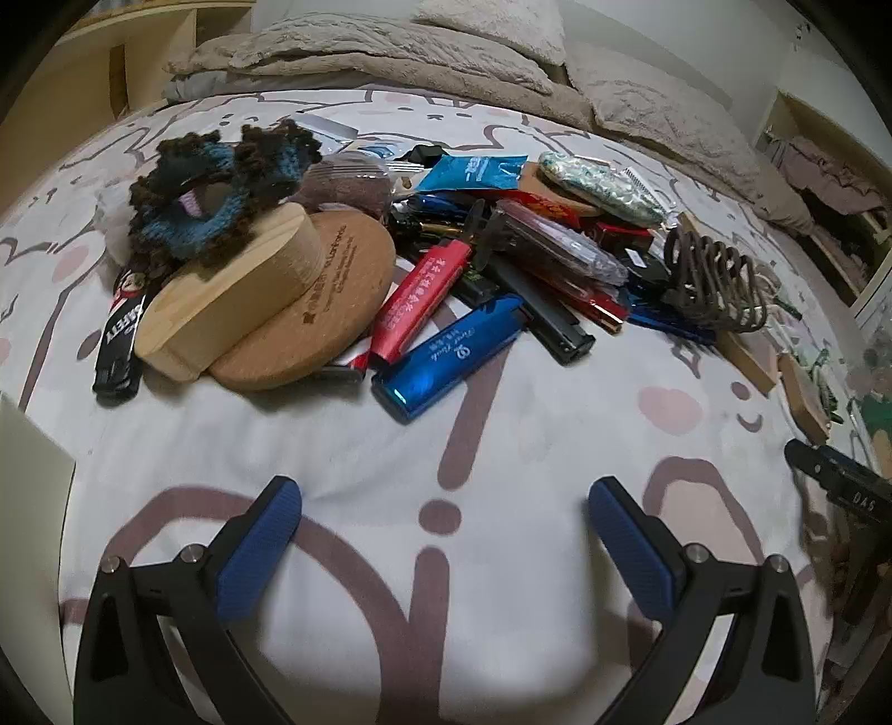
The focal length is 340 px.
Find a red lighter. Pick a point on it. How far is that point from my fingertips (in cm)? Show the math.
Where the fingertips would meet: pixel (441, 472), depth ~ 13.1 cm
Red lighter: pixel (421, 298), depth ~ 14.5 cm
Forward = object depth - fingertip depth = 14.5 - 13.1 = 1.4 cm
Right of the fingertips ~ -0.9 cm
Down from the fingertips ~ -7.1 cm
Straight-line distance = sqrt(forward**2 + right**2 + down**2) = sqrt(1.4**2 + (-0.9)**2 + (-7.1)**2) = 7.3 cm
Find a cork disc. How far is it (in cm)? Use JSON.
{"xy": [323, 301], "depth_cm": 11.8}
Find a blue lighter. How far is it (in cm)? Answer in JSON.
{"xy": [449, 357], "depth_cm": 13.2}
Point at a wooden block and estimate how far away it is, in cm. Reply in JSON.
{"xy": [222, 295], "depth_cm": 9.9}
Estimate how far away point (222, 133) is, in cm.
27.4
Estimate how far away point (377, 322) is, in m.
0.14
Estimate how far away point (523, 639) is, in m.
0.08
